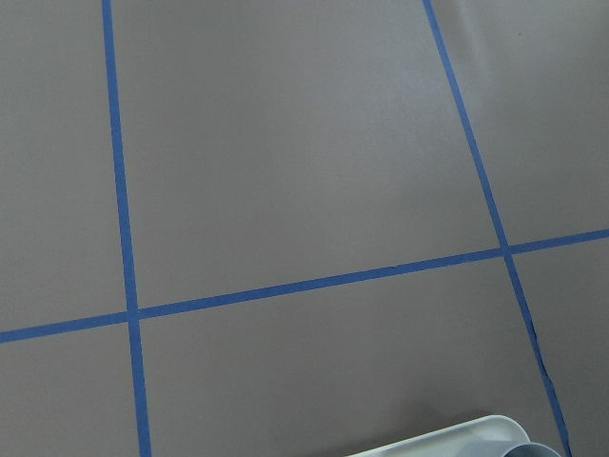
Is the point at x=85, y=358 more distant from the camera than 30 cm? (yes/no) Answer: Yes.
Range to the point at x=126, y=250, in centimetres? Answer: Approx. 44.0 cm.
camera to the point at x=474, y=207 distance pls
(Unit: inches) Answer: Approx. 20.0 in.
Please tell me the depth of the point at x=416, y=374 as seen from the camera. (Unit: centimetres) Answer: Approx. 44.5 cm.
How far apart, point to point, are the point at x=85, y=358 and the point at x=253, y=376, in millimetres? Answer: Approx. 156 mm.
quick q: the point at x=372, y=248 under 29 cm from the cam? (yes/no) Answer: No.
